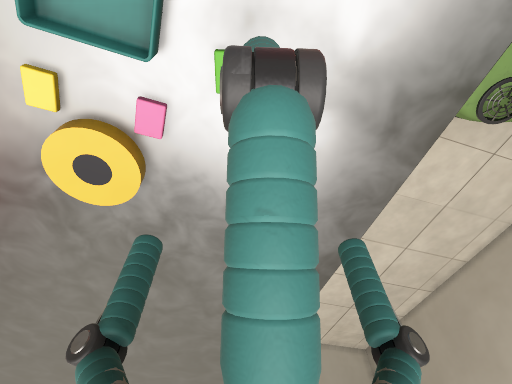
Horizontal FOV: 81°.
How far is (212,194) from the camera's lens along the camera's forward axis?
0.367 meters

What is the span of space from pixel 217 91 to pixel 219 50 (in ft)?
0.116

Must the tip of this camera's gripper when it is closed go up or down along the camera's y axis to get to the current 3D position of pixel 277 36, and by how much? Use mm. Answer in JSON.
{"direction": "up", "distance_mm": 138}

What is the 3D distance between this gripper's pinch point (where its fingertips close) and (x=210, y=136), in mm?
203

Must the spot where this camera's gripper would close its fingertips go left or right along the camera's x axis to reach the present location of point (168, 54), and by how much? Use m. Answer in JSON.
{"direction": "left", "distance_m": 0.077}

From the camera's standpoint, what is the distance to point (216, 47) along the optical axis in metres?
0.264

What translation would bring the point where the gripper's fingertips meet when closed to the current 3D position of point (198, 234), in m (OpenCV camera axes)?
(-0.078, 0.056, 0.279)

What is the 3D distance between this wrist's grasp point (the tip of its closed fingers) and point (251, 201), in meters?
0.092

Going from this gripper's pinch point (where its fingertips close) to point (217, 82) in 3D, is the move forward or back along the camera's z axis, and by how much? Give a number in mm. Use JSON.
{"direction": "forward", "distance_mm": 143}

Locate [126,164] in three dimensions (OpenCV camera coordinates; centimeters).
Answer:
(-13.7, -2.9, 31.4)

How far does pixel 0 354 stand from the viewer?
0.619m

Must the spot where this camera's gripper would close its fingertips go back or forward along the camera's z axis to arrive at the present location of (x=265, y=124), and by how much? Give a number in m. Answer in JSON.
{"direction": "back", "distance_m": 0.090}

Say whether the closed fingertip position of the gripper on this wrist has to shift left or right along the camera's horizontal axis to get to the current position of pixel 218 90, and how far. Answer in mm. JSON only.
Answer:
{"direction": "left", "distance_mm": 34}

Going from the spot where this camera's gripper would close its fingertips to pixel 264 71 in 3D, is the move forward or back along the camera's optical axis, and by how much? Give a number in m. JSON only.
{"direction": "back", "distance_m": 0.087}

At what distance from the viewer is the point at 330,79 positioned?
28.3 centimetres

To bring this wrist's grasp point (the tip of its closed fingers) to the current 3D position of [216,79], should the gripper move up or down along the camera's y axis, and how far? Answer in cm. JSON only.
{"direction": "up", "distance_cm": 10.6}

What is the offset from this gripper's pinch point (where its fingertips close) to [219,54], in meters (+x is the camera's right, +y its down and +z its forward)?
(-0.031, -0.123, 0.128)

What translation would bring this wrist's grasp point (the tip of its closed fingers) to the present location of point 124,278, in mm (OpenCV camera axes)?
(-53, 33, -9)
